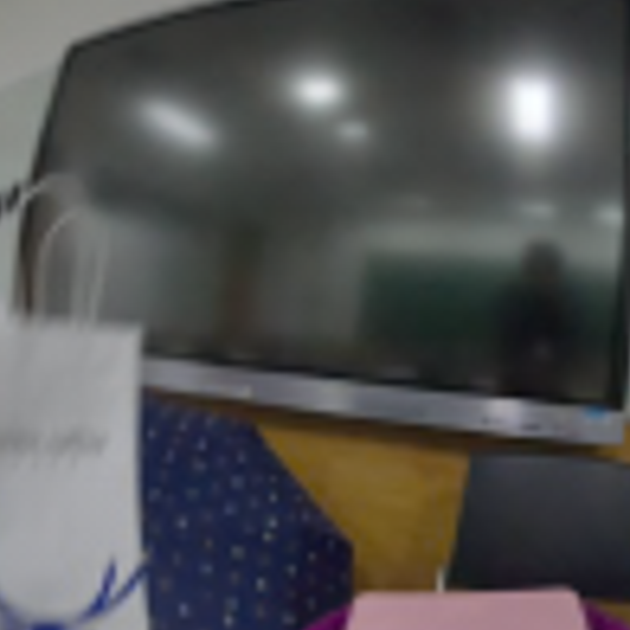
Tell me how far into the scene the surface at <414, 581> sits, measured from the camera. 1.35 metres
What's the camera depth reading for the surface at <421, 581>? 1.34 metres
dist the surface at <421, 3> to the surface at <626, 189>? 0.74 metres
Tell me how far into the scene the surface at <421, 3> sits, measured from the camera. 1.32 metres
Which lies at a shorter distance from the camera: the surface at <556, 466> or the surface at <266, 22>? the surface at <556, 466>
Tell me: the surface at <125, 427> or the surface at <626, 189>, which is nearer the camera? the surface at <125, 427>
